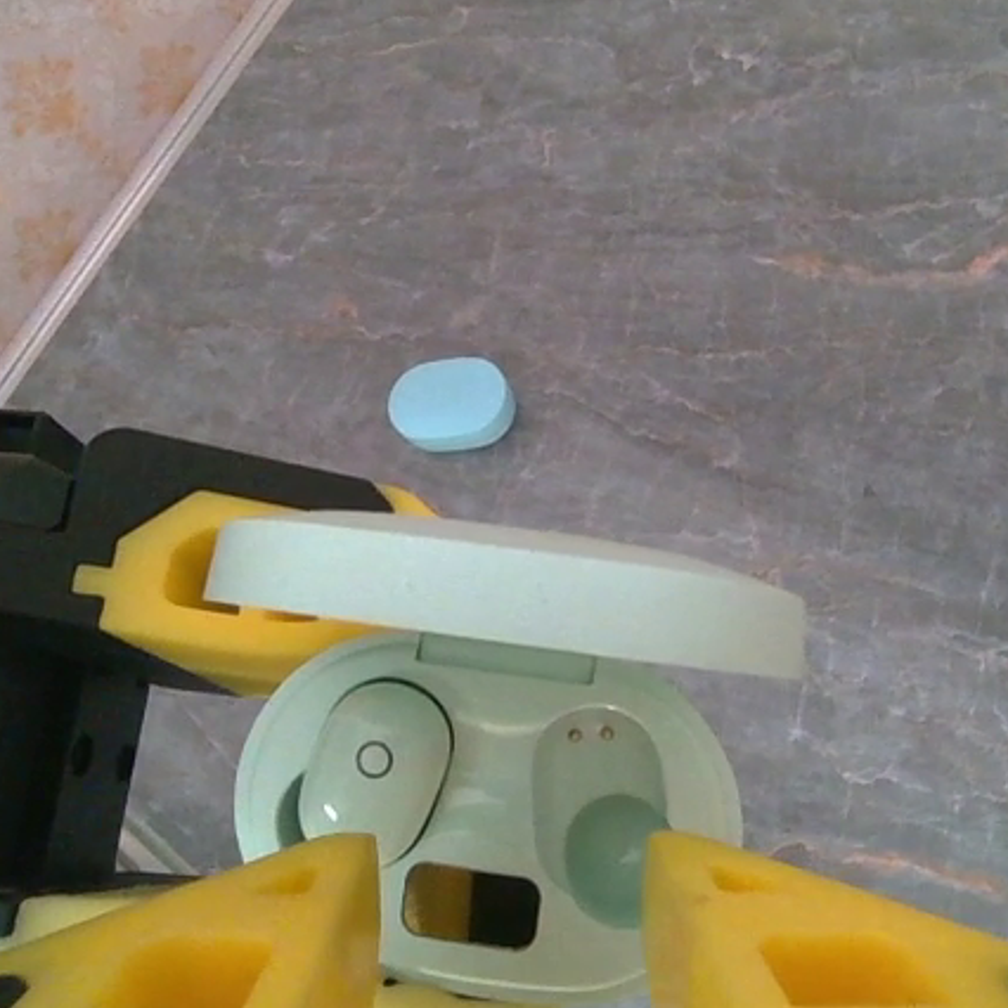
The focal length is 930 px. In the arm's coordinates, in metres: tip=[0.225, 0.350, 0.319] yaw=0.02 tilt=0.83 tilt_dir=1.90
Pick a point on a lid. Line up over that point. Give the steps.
Lid: pixel (401, 571)
Spot straight below the gripper: (547, 871)
Error right in the image: about -0.001 m
Error up in the image: about 0.024 m
Image right, in the arm's axes = (cos(yaw), sin(yaw)) = (cos(0.02), sin(0.02)) = (1.000, 0.020)
Image up, in the arm's axes = (-sin(yaw), cos(yaw)) = (-0.020, 1.000)
Move = error right * image right + error up * image up = -0.001 * (1.000, 0.020) + 0.024 * (-0.020, 1.000) = (-0.001, 0.024) m
Target = tip + move = (0.225, 0.350) + (-0.001, 0.024) = (0.224, 0.374) m
Distance to move = sqrt((-0.001)^2 + 0.024^2) = 0.024 m
Lined up to begin with (within 0.02 m)? 0.024 >= 0.02, so no
